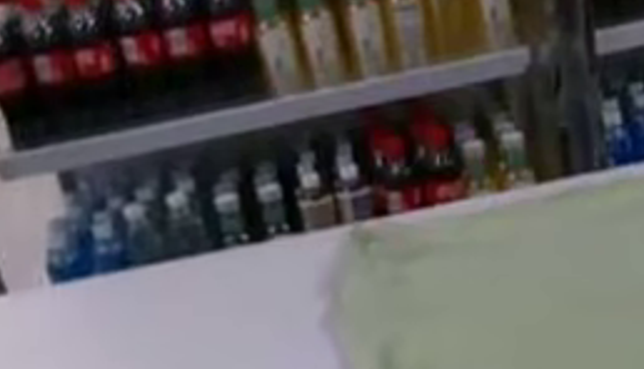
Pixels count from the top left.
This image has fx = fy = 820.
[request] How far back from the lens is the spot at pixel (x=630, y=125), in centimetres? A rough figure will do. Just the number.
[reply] 141
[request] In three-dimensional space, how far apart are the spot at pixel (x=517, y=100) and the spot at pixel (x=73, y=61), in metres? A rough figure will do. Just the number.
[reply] 0.73
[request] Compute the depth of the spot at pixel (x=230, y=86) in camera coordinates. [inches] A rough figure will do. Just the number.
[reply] 54
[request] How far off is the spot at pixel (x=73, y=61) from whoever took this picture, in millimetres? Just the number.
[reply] 1317
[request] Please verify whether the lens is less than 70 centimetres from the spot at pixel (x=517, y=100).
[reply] No.
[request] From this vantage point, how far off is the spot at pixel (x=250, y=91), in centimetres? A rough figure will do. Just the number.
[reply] 136
